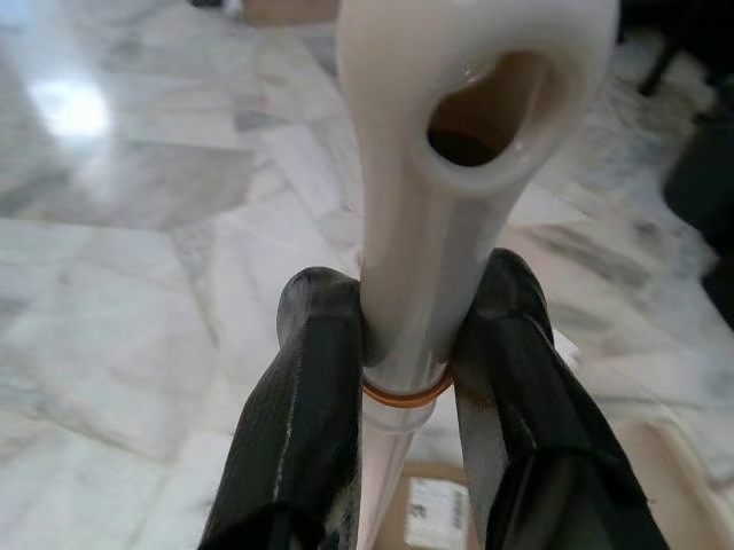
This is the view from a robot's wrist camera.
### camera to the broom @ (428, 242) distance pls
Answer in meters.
Close to 0.065 meters.

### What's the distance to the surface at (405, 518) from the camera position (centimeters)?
Maybe 71.3 centimeters.

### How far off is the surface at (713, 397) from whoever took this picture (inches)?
The surface at (713, 397) sits about 34.5 inches away.

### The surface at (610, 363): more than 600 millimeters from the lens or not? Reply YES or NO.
YES.

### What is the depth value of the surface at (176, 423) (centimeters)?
80.2 centimeters, roughly.

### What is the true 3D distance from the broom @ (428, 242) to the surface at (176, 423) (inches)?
roughly 33.6 inches

